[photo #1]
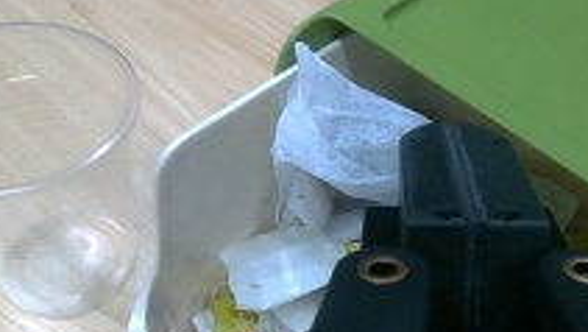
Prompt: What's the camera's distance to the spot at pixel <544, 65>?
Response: 17.3 cm

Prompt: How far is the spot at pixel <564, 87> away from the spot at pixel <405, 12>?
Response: 5.3 cm

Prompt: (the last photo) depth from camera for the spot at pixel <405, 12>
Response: 18.1 cm

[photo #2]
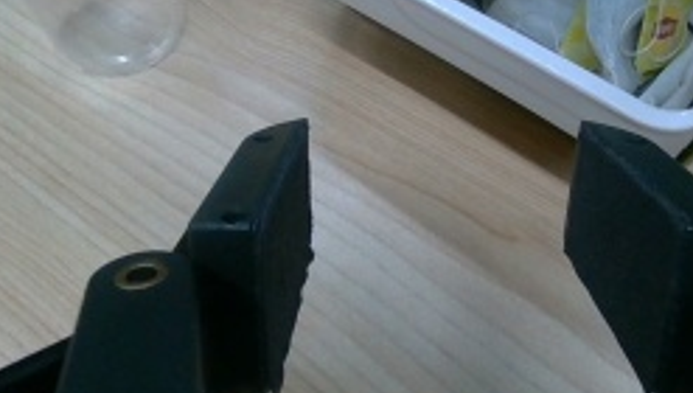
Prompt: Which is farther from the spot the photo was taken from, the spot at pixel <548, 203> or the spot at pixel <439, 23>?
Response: The spot at pixel <548, 203>

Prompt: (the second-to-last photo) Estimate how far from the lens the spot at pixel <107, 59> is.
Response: 21.0 cm

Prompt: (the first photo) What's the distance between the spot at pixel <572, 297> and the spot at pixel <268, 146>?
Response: 13.0 cm

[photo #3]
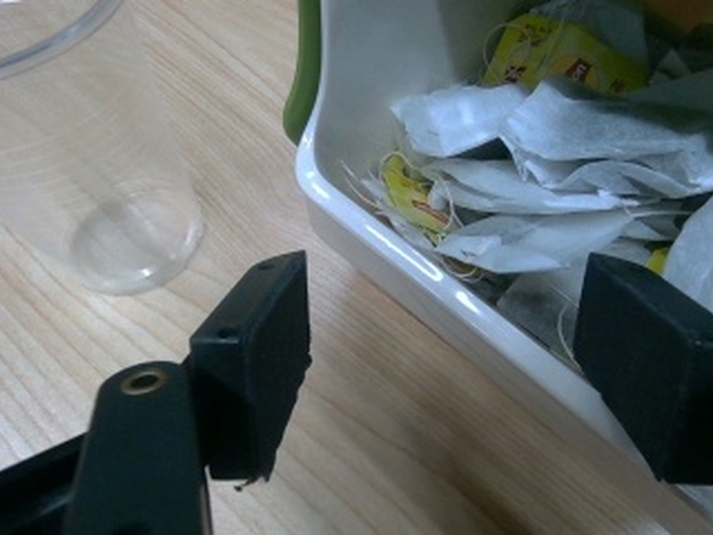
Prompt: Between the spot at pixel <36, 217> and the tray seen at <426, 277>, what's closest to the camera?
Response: The tray seen at <426, 277>

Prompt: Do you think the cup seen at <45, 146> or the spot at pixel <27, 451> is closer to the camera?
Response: The cup seen at <45, 146>

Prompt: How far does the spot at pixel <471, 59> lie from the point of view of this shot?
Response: 14.8 cm

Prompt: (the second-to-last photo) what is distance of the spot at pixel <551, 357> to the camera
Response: 17.5 cm

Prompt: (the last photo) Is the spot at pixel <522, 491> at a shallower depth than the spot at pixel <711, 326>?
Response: No

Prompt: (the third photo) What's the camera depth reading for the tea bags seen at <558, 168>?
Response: 11.4 cm

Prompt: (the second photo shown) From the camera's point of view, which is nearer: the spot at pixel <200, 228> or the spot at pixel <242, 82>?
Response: The spot at pixel <200, 228>

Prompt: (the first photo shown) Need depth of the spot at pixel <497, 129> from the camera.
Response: 15.2 cm

